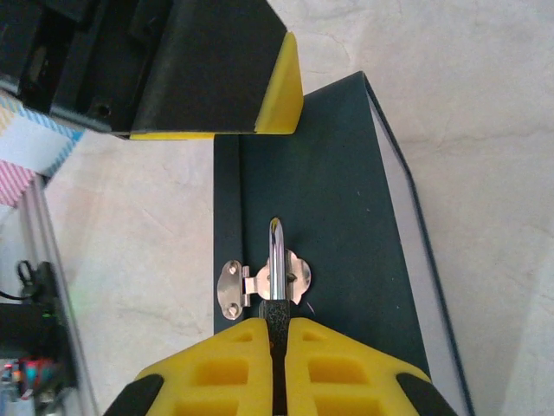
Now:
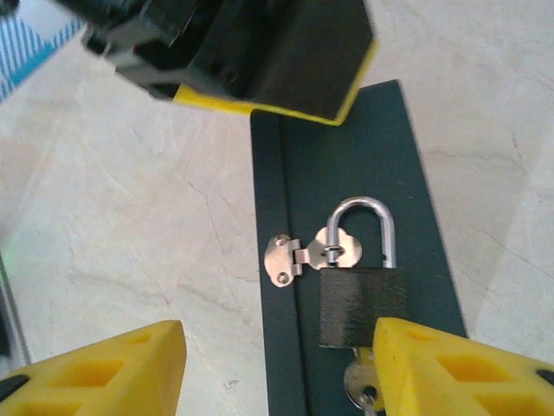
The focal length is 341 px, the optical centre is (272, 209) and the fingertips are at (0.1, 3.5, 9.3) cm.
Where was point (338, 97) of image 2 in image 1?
[253, 106]
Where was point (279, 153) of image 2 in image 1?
[237, 174]
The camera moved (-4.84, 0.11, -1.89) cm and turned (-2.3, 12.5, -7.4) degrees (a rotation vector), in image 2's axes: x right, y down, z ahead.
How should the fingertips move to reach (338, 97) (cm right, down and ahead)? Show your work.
Match in image 1: (253, 106)
Lens distortion: small
With the camera's turn undone = (253, 106) rotated by (2.3, -12.5, 7.4) degrees = (191, 81)
Shift in x = 191 - 338 = -147 px
Pixels from centre = 191 - 272 = -81 px
Depth = (focal length * move right - pixels from centre * move ahead) / shift = (341 * (-4.84) - (-81) * (-1.89)) / (-147) = (-1650.44 - 153.09) / (-147) = -1803.53 / (-147) = 12.3 cm
Right of the camera = (x - centre x) * depth / focal length = (338 - 272) * 12.3 / 341 = 2.4 cm
Down from the camera = (y - centre y) * depth / focal length = (97 - 209) * 12.3 / 341 = -4.0 cm
From the fingertips = (right, down, depth) - fingertips = (2.4, -4.0, 12.3) - (0.1, 3.5, 9.3) = (2.3, -7.5, 3.0) cm
Between the fingers? no
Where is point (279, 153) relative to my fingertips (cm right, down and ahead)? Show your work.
Match in image 1: (237, 174)
Lens distortion: small
With the camera's turn undone = (237, 174) rotated by (2.3, -12.5, 7.4) degrees = (165, 149)
Shift in x = 165 - 279 = -114 px
Pixels from centre = 165 - 272 = -107 px
Depth = (focal length * move right - pixels from centre * move ahead) / shift = (341 * (-4.84) - (-107) * (-1.89)) / (-114) = (-1650.44 - 202.23) / (-114) = -1852.67 / (-114) = 16.3 cm
Right of the camera = (x - centre x) * depth / focal length = (279 - 272) * 16.3 / 341 = 0.3 cm
Down from the camera = (y - centre y) * depth / focal length = (153 - 209) * 16.3 / 341 = -2.7 cm
From the fingertips = (right, down, depth) - fingertips = (0.3, -2.7, 16.3) - (0.1, 3.5, 9.3) = (0.2, -6.2, 7.0) cm
Between the fingers? no
